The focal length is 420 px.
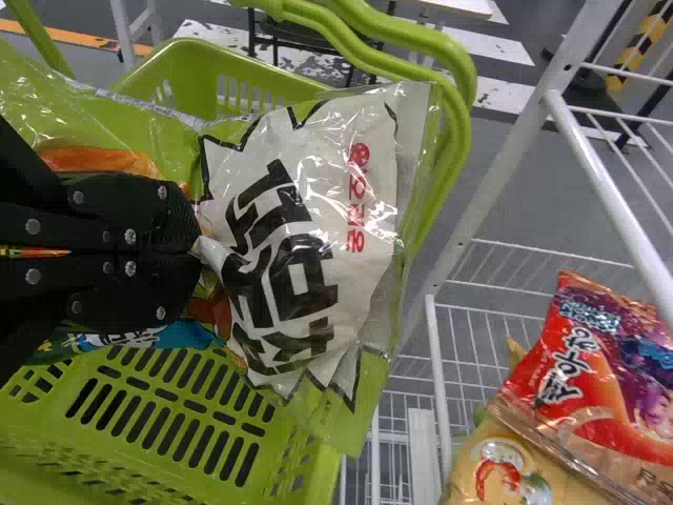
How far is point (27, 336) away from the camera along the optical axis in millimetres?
101

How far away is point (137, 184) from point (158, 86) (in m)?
0.245

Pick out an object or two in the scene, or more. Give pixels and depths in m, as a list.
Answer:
- basket (174, 79): 0.350 m

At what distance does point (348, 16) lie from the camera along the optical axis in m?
0.171

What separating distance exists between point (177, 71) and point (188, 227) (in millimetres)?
250

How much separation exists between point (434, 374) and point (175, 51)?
387 millimetres

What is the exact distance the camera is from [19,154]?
0.098 meters

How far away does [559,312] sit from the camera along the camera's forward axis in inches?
16.18

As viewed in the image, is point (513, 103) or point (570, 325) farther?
point (513, 103)

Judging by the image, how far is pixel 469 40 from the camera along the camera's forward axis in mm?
2797

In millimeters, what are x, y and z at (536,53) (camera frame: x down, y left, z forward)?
(-1345, -1332, 2797)

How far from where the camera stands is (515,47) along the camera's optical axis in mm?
2810

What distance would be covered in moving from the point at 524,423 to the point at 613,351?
0.355 feet

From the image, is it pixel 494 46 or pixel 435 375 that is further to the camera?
pixel 494 46

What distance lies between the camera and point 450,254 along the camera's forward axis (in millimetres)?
455

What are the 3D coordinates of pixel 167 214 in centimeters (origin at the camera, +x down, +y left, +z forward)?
(-1.3, 6.3, 15.0)

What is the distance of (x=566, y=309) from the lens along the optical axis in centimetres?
41.2

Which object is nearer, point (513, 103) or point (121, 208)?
point (121, 208)
